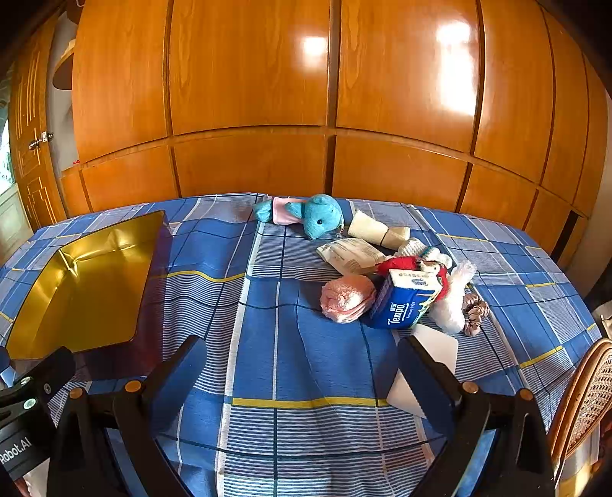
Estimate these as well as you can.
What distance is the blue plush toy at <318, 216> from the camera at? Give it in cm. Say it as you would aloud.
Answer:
Thirty-six centimetres
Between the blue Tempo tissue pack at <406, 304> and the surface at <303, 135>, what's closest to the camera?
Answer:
The blue Tempo tissue pack at <406, 304>
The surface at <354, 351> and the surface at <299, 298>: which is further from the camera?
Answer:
The surface at <299, 298>
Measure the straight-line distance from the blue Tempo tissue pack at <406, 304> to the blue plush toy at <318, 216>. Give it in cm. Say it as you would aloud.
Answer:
Twenty centimetres
